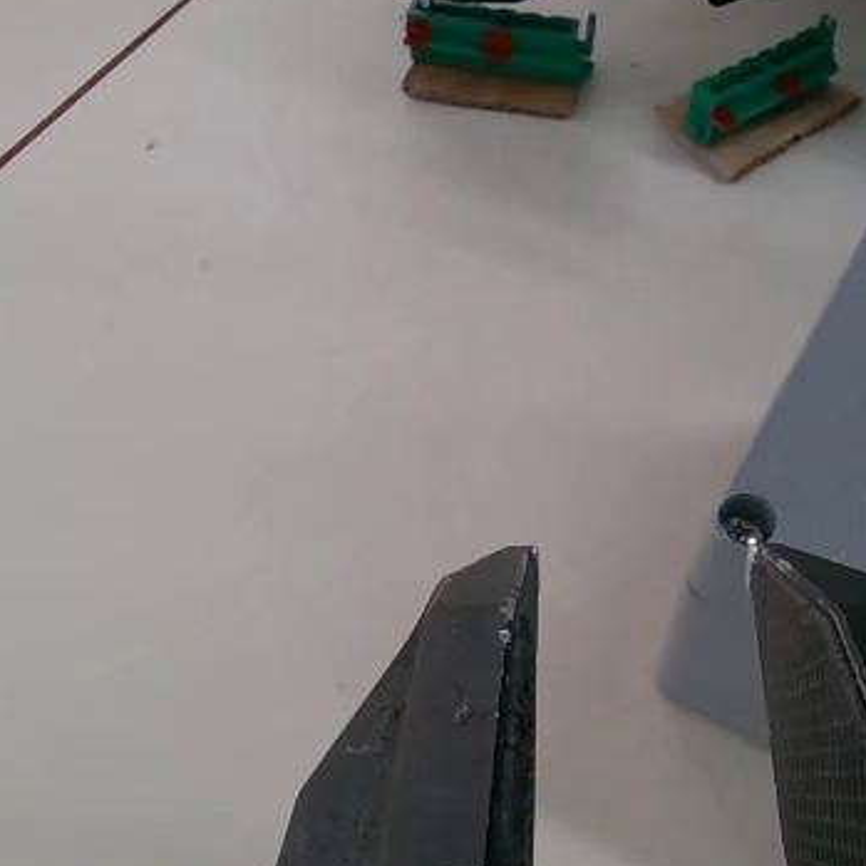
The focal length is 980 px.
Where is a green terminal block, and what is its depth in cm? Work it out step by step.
Pixel: (745, 93)
Endpoints: (750, 57), (777, 113)
Apparent size = √((777 - 750)² + (113 - 57)²) = 62 px
True size ≈ 1.6 cm
Distance = focal length × true size / apparent size = 980 × 1.6 / 62 = 25.3 cm
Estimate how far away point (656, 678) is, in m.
0.178
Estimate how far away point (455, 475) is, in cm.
20.4
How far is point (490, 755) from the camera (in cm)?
6.5
